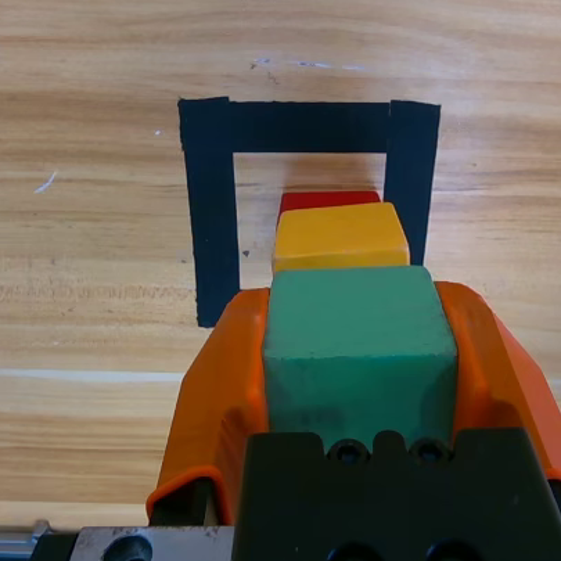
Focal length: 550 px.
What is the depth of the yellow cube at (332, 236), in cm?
16.0
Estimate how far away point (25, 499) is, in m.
0.308
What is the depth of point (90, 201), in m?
0.231
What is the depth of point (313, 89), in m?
0.211
